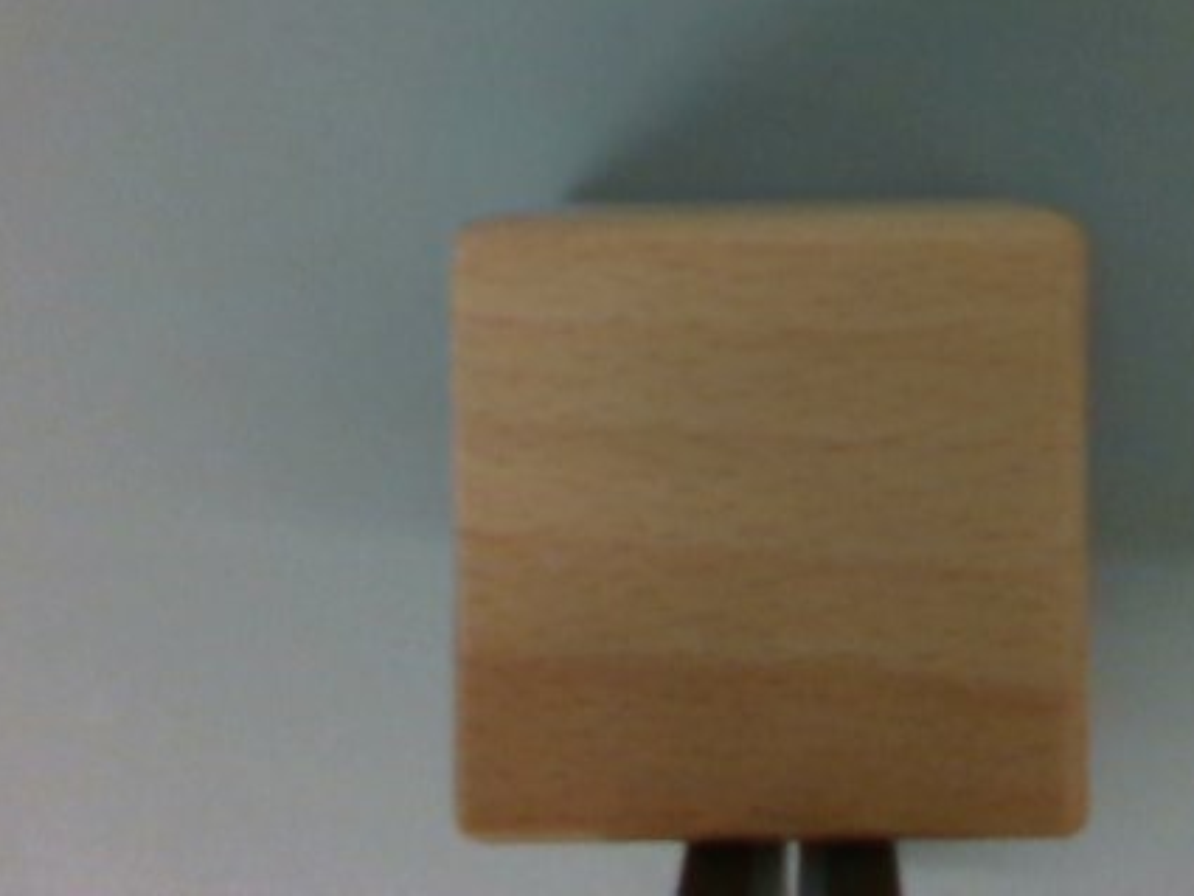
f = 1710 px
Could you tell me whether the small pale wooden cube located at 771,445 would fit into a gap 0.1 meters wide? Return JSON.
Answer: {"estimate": true}
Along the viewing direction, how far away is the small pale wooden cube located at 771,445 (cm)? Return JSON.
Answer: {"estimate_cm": 11.6}
